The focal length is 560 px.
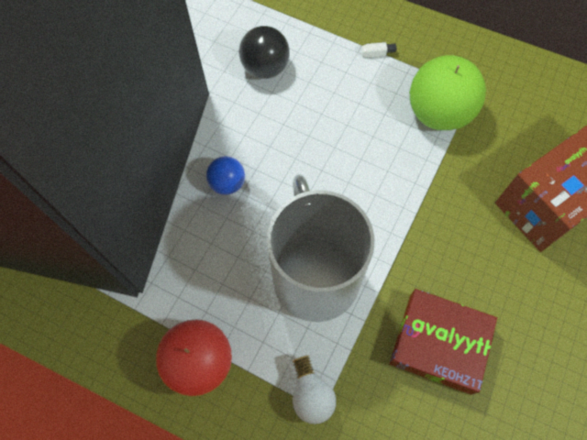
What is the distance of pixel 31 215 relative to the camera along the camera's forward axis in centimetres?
35.9

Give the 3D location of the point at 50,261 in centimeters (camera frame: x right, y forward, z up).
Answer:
(-20.7, 48.0, -3.6)

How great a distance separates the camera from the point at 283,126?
0.617 m

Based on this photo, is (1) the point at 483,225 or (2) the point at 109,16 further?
(1) the point at 483,225

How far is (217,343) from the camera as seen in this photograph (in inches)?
18.85

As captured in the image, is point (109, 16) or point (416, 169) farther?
point (416, 169)

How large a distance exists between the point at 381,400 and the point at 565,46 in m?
0.827

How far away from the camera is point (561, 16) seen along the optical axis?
983 mm

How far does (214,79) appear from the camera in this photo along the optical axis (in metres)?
0.641

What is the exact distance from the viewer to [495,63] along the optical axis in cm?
64.9

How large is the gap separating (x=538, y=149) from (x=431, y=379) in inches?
10.93

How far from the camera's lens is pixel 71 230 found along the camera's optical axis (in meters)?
0.386

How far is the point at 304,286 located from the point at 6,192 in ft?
0.705

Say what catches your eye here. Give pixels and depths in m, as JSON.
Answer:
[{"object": "box", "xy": [444, 342], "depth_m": 0.504}, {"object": "plug", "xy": [378, 49], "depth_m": 0.639}, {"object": "ball", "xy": [225, 175], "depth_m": 0.553}, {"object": "bulb", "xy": [312, 393], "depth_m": 0.477}]

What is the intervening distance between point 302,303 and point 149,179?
0.176m

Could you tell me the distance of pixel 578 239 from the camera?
56.8 cm

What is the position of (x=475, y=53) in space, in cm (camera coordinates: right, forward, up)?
(21.2, 65.4, 19.4)

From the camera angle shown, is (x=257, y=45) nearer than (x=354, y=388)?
No
